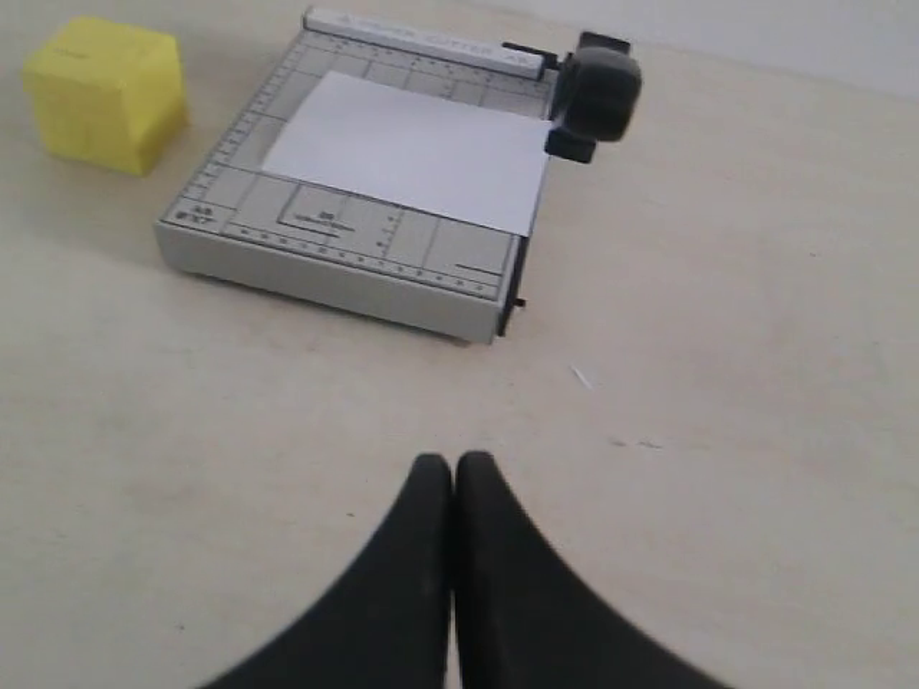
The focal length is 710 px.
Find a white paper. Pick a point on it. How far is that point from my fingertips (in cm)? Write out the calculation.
Where the fingertips would meet: pixel (454, 500), depth: about 12.0 cm
White paper: pixel (411, 151), depth: about 40.9 cm
Forward = object depth - fingertip depth = 40.9 - 12.0 = 28.9 cm
Right of the fingertips: about -2.6 cm
Down from the fingertips: about -12.5 cm
Straight-line distance = sqrt(forward^2 + right^2 + down^2) = sqrt(28.9^2 + (-2.6)^2 + (-12.5)^2) = 31.6 cm
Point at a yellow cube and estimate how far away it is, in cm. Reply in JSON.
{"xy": [108, 94], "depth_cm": 38.9}
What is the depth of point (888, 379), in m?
0.39
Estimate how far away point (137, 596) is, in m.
0.27
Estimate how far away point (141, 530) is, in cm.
28.9
